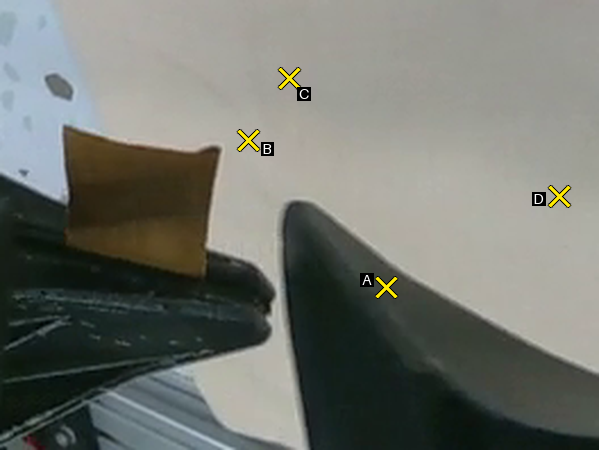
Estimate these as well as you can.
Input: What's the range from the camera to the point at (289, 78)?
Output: 33.4 cm, roughly.
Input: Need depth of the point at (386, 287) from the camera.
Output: I'd say 10.7 cm.
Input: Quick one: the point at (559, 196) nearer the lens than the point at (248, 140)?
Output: Yes.
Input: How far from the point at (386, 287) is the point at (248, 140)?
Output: Estimated: 26.2 cm.
